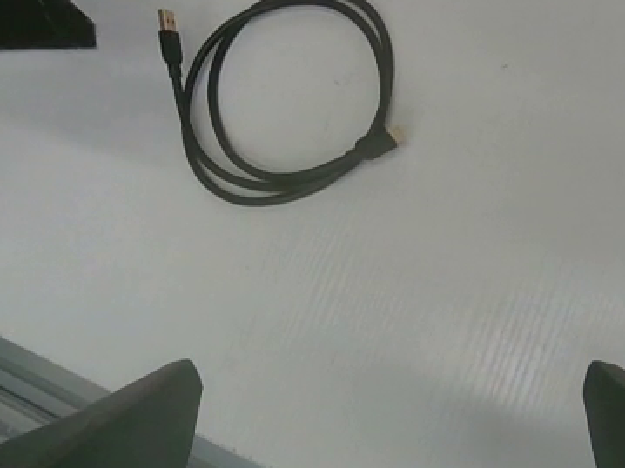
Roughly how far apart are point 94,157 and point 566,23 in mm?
308

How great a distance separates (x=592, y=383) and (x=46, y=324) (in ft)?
1.31

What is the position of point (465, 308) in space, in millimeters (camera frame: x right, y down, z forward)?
(84, 39, 358)

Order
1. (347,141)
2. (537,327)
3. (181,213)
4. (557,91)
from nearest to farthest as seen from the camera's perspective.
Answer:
(537,327), (557,91), (347,141), (181,213)

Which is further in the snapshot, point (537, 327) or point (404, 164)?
point (404, 164)

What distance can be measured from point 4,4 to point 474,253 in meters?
0.25

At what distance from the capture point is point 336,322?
0.39 metres

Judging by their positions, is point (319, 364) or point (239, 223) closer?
point (319, 364)

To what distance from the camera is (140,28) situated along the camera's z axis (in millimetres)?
481

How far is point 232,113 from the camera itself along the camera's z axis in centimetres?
44.0

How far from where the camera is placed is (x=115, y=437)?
0.356 feet

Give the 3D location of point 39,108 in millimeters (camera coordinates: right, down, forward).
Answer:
(-186, -86, 499)

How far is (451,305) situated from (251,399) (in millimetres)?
130

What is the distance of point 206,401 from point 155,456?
0.29 metres

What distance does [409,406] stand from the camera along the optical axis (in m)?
0.36

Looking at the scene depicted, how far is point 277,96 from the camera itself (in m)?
0.43

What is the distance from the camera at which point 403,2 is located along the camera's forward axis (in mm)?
413

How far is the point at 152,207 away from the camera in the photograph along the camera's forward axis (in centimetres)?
44.8

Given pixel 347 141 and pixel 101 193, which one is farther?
pixel 101 193

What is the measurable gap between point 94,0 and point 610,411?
472 millimetres

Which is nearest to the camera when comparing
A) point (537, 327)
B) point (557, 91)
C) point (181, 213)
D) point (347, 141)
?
point (537, 327)

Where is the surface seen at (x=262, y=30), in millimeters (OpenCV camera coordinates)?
(-29, -128, 445)

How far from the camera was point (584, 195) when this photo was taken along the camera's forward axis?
348 mm
